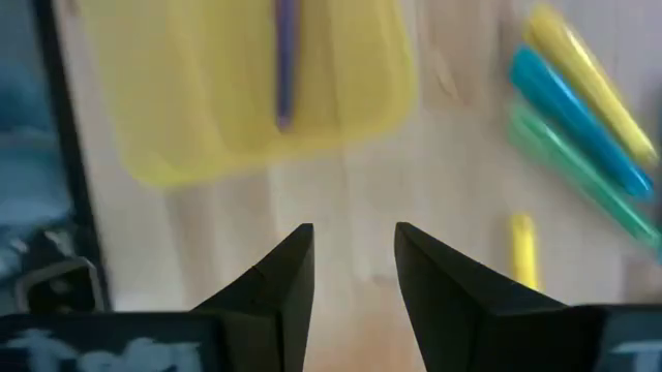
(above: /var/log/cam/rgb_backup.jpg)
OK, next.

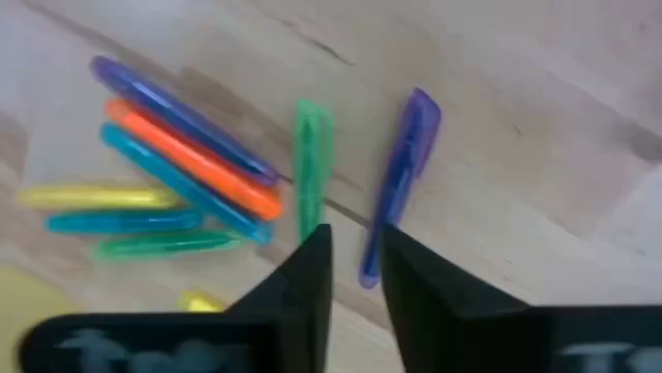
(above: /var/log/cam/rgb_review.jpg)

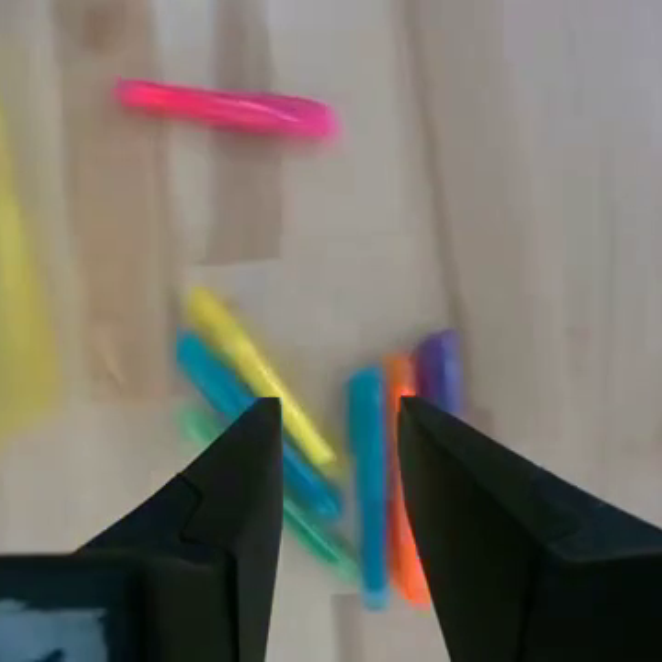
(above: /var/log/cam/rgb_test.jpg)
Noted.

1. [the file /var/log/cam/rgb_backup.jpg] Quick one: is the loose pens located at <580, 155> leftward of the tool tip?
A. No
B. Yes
A.
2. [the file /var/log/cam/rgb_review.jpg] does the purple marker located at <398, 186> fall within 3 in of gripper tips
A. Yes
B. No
A.
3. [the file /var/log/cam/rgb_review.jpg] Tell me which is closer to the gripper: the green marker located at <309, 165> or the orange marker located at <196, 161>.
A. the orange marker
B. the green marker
B.
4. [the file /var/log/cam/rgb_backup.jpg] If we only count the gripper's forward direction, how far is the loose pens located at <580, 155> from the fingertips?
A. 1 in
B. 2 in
B.
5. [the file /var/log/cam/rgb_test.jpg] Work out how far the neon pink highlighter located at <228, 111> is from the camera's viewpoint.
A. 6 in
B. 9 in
B.
